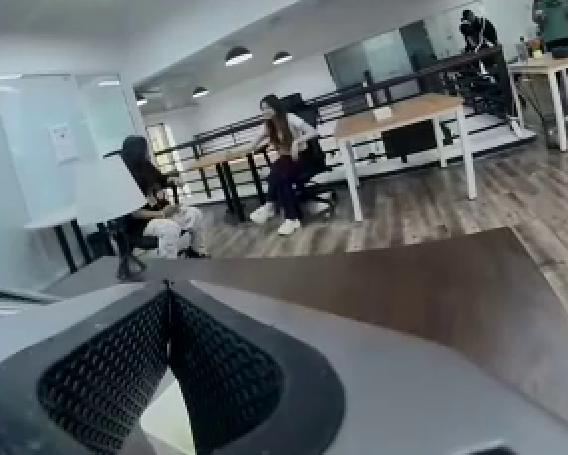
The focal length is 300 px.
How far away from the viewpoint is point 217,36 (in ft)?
9.954

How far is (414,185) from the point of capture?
9.677ft

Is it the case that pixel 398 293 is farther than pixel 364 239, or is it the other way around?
pixel 364 239

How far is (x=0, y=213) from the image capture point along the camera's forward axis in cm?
202.5

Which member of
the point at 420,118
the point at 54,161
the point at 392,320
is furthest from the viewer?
the point at 54,161

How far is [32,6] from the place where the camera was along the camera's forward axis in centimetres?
196.9

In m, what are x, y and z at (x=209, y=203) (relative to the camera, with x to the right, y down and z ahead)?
(-1.020, -0.309, 4.185)

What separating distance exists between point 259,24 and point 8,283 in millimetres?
3943

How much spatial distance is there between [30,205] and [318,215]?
2.853 metres

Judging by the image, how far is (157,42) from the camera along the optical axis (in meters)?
3.243

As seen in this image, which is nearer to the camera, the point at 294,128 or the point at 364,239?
the point at 364,239

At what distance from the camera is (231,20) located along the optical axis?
2.916 meters

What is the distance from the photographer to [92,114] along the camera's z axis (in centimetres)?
297.8

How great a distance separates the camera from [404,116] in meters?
2.255

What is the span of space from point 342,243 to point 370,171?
4.796 ft

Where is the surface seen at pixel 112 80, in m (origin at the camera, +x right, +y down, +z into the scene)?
(-2.258, -1.940, 3.258)

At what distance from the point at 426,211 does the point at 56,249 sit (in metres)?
3.421

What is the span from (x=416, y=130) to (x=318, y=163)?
1.825 meters

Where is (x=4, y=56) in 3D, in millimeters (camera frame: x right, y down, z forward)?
(-2820, -1650, 1842)

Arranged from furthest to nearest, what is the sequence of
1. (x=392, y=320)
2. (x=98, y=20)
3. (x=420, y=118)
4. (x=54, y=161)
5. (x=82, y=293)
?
(x=98, y=20)
(x=54, y=161)
(x=420, y=118)
(x=82, y=293)
(x=392, y=320)

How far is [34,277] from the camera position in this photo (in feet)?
7.884

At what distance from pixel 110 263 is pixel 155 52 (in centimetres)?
355.5

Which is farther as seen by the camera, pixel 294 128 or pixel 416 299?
pixel 294 128
